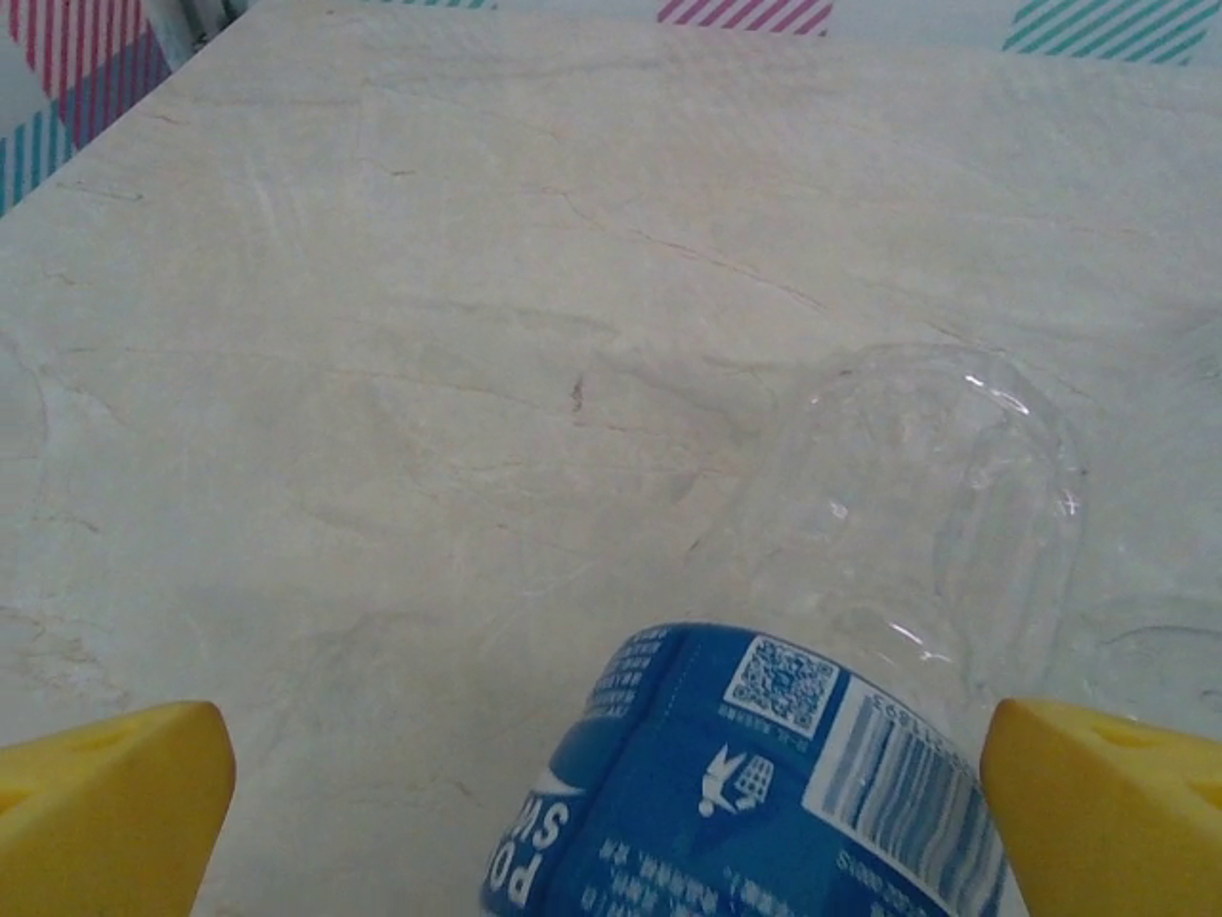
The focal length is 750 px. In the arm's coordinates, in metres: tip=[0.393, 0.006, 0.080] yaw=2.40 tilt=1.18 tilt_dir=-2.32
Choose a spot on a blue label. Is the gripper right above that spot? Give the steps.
Blue label: at (736, 774)
Where the gripper would land: (606, 745)
Offset right in the picture ~ 0.015 m
Offset up in the picture ~ -0.004 m
Picture right, in the arm's axes = (cos(yaw), sin(yaw)) = (cos(2.40), sin(2.40)) = (-0.737, 0.675)
Picture up, in the arm's axes = (-sin(yaw), cos(yaw)) = (-0.675, -0.737)
Move = offset right * picture right + offset up * picture up = 0.015 * (-0.737, 0.675) + (-0.004) * (-0.675, -0.737) = (-0.008, 0.013) m
Goal = tip + move = (0.393, 0.006) + (-0.008, 0.013) = (0.385, 0.019) m
Length of the move = sqrt((-0.008)**2 + 0.013**2) = 0.015 m
Lined up (within 0.02 m)? 0.015 < 0.02, so yes
